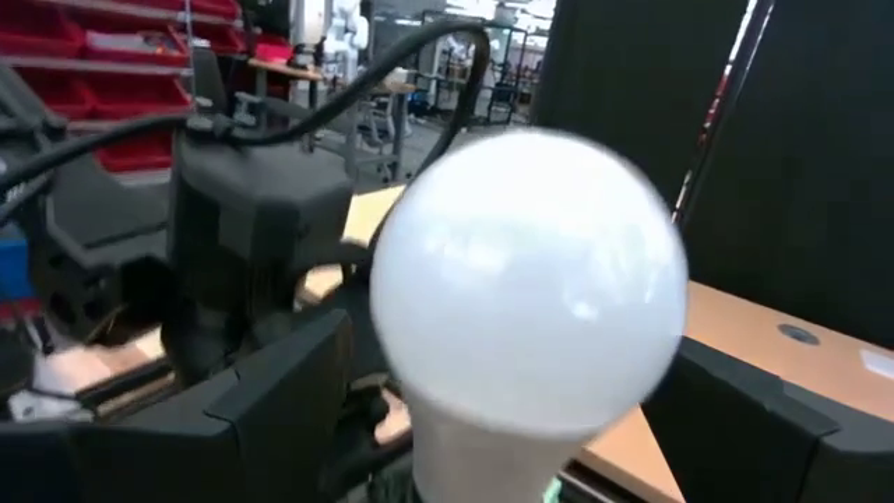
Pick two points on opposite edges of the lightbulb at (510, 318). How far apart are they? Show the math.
Actual span ≈ 5.3 cm
Opposite edges: (385, 352), (686, 272)
Apparent span = sqrt((686 - 385)^2 + (352 - 272)^2) = 311 px
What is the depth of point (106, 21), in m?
2.537
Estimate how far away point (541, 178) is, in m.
0.072
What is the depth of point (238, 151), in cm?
19.2
